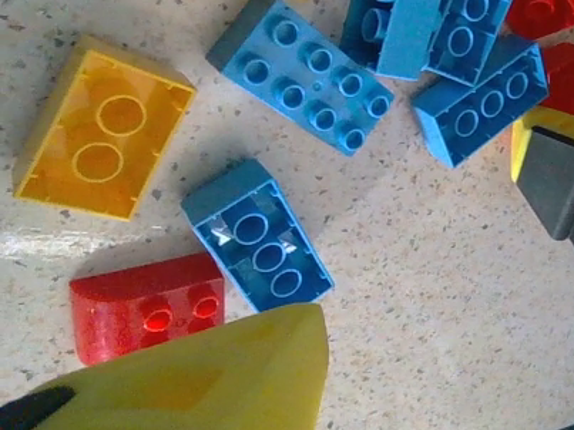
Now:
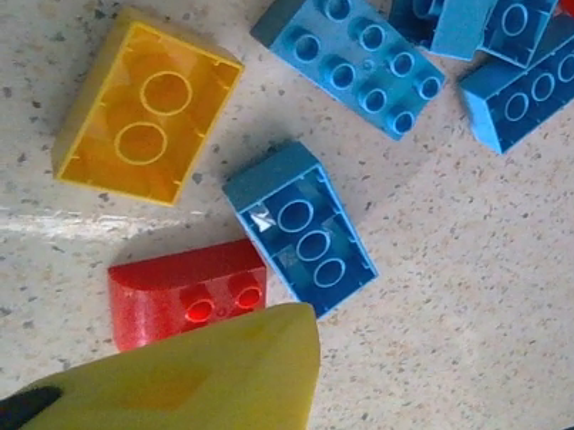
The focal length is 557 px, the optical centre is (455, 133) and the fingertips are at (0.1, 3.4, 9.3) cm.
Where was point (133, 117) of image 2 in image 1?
[90, 138]
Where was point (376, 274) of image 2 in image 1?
[333, 284]
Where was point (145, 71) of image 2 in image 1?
[101, 95]
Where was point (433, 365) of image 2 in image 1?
[398, 373]
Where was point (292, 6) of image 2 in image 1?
[243, 33]
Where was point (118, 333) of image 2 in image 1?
[80, 344]
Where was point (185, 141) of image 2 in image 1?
[141, 160]
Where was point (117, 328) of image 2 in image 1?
[79, 339]
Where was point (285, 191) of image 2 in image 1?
[241, 205]
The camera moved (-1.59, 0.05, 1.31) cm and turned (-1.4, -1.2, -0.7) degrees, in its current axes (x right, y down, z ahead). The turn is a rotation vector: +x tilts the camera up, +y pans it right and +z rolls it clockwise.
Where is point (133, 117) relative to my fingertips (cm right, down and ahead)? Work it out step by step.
Match in image 1: (90, 138)
Lens distortion: small
Without the rotation = (90, 138) rotated by (1.4, 1.2, 0.7) degrees = (106, 120)
Shift in x = 106 − 133 = -27 px
Pixels from centre = 106 − 455 = -349 px
Depth = (focal length × move right − pixels from centre × move ahead) / shift = (557 × (-1.59) − (-349) × 1.31) / (-27) = (-885.63 − (-457.19)) / (-27) = -428.44 / (-27) = 15.9 cm
Right of the camera = (x − centre x) × depth / focal length = (133 − 455) × 15.9 / 557 = -9.2 cm
Down from the camera = (y − centre y) × depth / focal length = (117 − 133) × 15.9 / 557 = -0.5 cm
Offset = (right, down, depth) − fingertips = (-9.2, -0.5, 15.9) − (0.1, 3.4, 9.3) = (-9.3, -3.9, 6.6) cm
Between the fingers? no
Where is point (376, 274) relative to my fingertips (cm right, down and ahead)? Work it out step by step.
Match in image 1: (333, 284)
Lens distortion: small
Without the rotation = (333, 284) rotated by (1.4, 1.2, 0.7) degrees = (344, 267)
Shift in x = 344 − 376 = -32 px
Pixels from centre = 344 − 455 = -111 px
Depth = (focal length × move right − pixels from centre × move ahead) / shift = (557 × (-1.59) − (-111) × 1.31) / (-32) = (-885.63 − (-145.41)) / (-32) = -740.22 / (-32) = 23.1 cm
Right of the camera = (x − centre x) × depth / focal length = (376 − 455) × 23.1 / 557 = -3.3 cm
Down from the camera = (y − centre y) × depth / focal length = (274 − 133) × 23.1 / 557 = 5.8 cm
Offset = (right, down, depth) − fingertips = (-3.3, 5.8, 23.1) − (0.1, 3.4, 9.3) = (-3.4, 2.4, 13.8) cm
Between the fingers? no
